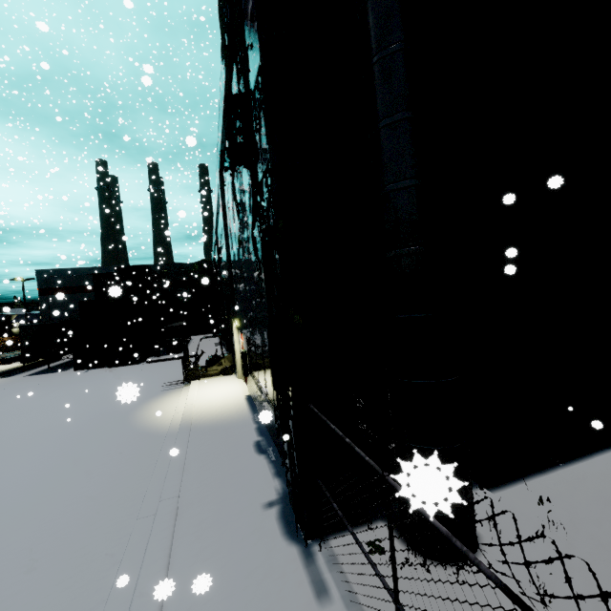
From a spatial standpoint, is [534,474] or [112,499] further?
[112,499]

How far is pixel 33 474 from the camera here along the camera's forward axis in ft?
25.4

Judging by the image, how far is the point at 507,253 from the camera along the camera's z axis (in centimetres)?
396

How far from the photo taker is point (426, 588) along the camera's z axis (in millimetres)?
3512

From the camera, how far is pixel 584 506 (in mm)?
4758

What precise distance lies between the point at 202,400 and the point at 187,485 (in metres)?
6.01

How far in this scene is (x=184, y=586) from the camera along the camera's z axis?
3832 mm

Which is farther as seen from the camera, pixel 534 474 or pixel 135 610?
pixel 534 474

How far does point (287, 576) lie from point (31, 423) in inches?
520

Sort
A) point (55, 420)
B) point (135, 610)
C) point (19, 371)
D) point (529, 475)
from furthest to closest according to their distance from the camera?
point (19, 371), point (55, 420), point (529, 475), point (135, 610)

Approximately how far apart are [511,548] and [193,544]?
14.3ft

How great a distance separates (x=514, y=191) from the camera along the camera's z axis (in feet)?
19.6

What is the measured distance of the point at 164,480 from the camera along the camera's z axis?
6.71 m

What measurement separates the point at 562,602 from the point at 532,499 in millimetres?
2043

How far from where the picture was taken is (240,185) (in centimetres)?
923

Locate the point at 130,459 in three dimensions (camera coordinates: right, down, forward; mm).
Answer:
(-4596, 4045, 8016)

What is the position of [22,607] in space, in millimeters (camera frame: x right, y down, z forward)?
(-3746, 3999, 4043)

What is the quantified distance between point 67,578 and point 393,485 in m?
5.33

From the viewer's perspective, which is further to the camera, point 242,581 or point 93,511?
point 93,511

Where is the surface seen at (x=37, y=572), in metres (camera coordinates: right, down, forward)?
(-4.04, 4.03, 4.61)

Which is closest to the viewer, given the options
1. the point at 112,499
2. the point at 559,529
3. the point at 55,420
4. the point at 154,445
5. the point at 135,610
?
the point at 135,610

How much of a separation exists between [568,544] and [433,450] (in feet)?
7.18

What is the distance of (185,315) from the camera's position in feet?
148
